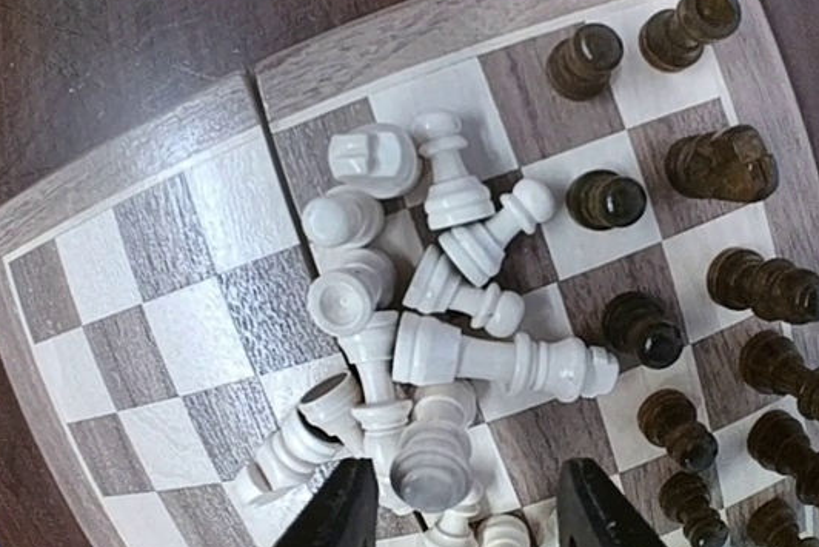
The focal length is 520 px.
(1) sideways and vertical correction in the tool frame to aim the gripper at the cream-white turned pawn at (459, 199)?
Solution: Left by 0.1in, then up by 1.6in
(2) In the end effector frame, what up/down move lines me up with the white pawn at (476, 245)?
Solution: Up by 1.3in
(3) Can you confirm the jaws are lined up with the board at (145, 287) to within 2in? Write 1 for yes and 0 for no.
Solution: 0
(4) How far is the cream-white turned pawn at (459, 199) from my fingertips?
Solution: About 2.4in
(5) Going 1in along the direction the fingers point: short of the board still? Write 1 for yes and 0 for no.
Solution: 1
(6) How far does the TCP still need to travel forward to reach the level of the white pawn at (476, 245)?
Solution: About 1.6in
